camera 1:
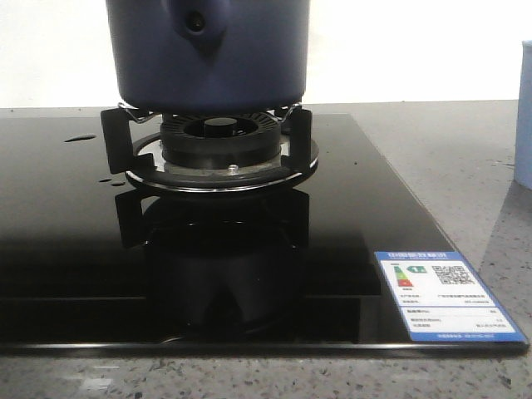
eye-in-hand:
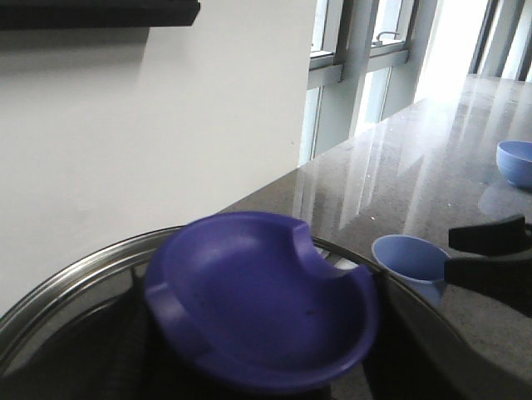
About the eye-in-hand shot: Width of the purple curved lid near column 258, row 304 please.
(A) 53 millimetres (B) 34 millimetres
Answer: (A) 53 millimetres
